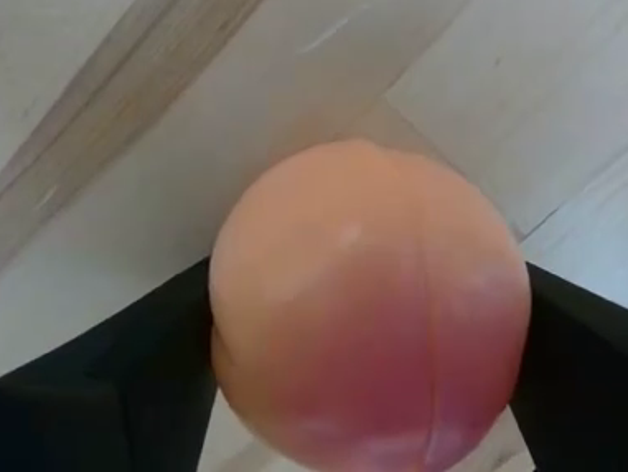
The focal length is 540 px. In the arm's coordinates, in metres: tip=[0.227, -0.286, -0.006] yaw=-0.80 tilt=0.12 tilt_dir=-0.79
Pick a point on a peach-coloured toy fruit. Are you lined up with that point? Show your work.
Peach-coloured toy fruit: pixel (370, 297)
Spot straight below the gripper: (349, 274)
Gap right in the picture ≈ -0.004 m
Gap up in the picture ≈ 0.015 m (as if seen from straight overhead; perspective puts the point's pixel below the landing spot)
Picture right, in the arm's axes = (cos(yaw), sin(yaw)) = (cos(-0.80), sin(-0.80)) = (0.697, -0.717)
Picture up, in the arm's axes = (-sin(yaw), cos(yaw)) = (0.717, 0.697)
Move = gap right × picture right + gap up × picture up = -0.004 × (0.697, -0.717) + 0.015 × (0.717, 0.697) = (0.008, 0.013) m
Goal = tip + move = (0.227, -0.286) + (0.008, 0.013) = (0.235, -0.273) m
Distance to move = √(0.008² + 0.013²) = 0.015 m
Lined up (within 0.02 m)? 0.015 < 0.02, so yes
